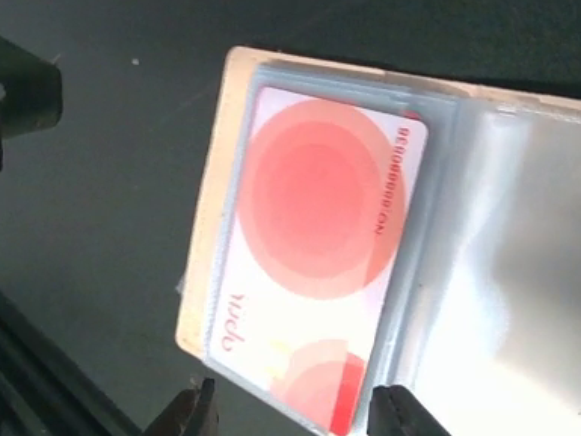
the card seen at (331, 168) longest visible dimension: 0.087 meters.
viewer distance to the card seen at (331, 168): 0.157 meters.
